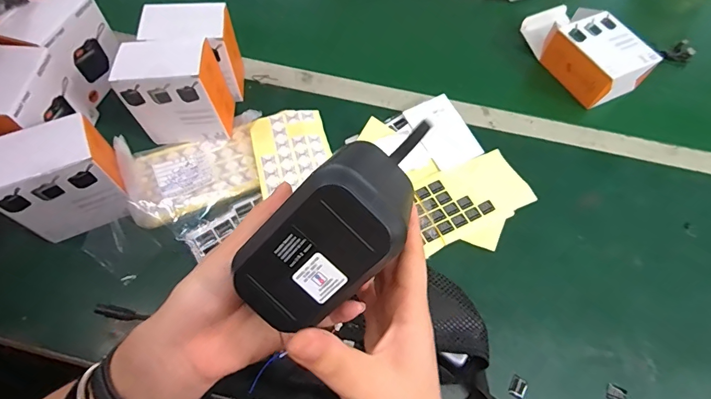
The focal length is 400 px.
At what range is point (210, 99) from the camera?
0.46 metres

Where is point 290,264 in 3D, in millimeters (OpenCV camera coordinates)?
(-30, 30, 187)

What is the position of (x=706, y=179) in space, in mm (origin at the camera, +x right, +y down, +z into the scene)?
(468, -27, 534)

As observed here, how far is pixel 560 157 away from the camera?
54.3 cm

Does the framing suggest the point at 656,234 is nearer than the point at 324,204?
No

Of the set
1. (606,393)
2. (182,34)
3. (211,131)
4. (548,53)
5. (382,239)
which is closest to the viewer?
(382,239)

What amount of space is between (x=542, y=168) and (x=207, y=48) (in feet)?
1.46

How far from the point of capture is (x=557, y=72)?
603 millimetres

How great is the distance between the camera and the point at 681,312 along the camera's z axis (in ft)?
1.45

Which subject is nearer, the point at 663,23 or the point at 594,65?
the point at 594,65

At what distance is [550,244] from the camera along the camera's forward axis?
1.558 feet

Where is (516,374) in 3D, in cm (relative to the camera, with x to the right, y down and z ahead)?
(16.3, 17.7, 41.1)

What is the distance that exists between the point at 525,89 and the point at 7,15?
0.73m

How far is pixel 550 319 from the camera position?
43.9 centimetres

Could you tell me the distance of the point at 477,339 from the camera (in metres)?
0.38

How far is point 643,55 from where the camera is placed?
22.07 inches

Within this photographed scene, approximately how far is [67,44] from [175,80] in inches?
6.88

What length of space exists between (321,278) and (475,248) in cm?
32.5

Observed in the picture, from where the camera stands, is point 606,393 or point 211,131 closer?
point 606,393

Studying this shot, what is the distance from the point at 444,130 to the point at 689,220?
32.5 cm

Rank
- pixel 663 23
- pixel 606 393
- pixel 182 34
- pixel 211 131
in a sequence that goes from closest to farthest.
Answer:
pixel 606 393, pixel 182 34, pixel 211 131, pixel 663 23

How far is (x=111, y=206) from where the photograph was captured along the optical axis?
452 millimetres

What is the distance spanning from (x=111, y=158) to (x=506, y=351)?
46.7 centimetres
